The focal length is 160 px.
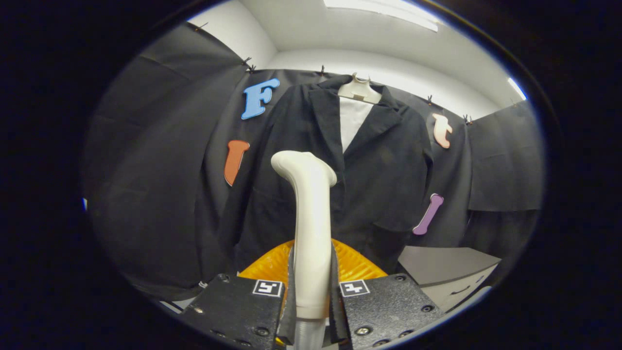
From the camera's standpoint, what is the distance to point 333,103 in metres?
0.319

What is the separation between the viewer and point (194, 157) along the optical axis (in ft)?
2.099

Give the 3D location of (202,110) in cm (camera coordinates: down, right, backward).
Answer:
(-42.1, -61.2, -59.7)

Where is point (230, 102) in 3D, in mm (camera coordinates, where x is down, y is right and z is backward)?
(-555, -551, -784)

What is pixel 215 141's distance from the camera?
75.2 centimetres

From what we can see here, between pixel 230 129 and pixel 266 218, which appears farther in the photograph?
pixel 230 129

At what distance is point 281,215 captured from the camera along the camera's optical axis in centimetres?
27.9

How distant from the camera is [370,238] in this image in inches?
10.72

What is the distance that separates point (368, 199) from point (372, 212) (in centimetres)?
3.2

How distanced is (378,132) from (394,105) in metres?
0.144

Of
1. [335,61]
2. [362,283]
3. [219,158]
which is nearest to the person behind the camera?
[362,283]

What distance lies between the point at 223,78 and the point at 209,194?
83.6 cm

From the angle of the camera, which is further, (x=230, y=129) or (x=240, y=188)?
(x=230, y=129)

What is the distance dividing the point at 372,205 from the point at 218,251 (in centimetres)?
110.4

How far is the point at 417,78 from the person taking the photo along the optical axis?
87.5cm

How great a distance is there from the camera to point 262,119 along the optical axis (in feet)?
2.648

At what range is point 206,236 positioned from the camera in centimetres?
78.3

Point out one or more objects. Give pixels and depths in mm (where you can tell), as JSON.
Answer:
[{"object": "cream-white garment steamer", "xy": [310, 214], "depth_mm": 122}, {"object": "white shirt", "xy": [354, 119], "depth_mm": 321}, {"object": "white hanger", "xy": [359, 89]}, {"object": "black jacket", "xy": [384, 170], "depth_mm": 301}]
